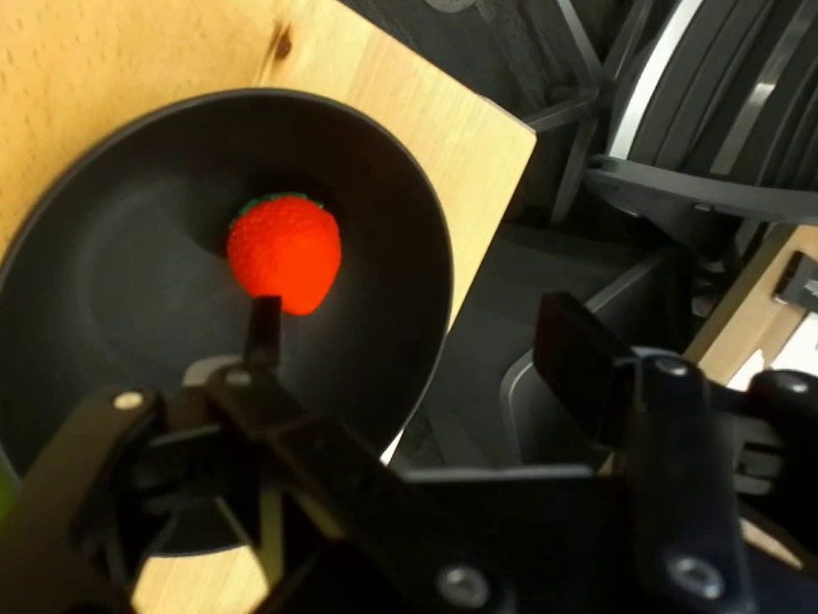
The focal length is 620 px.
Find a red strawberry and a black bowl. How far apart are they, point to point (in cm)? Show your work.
Red strawberry: pixel (287, 252), depth: about 22.9 cm
Black bowl: pixel (138, 214), depth: about 23.8 cm
Difference in the image plane: about 5.9 cm
Depth difference = 23.8 - 22.9 = 0.9 cm
Distance = sqrt(difference in the image plane^2 + depth difference^2) = sqrt(5.9^2 + 0.9^2) = 6.0 cm
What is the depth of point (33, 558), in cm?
7.7
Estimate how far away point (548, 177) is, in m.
1.58
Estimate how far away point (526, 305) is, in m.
1.29
